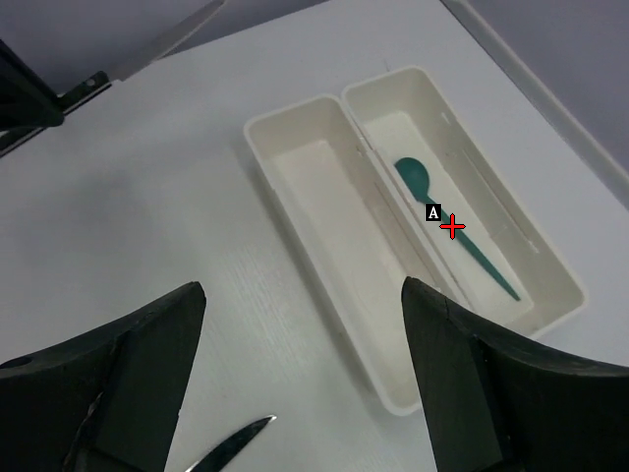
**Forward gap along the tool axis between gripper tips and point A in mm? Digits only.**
169

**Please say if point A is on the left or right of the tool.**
right

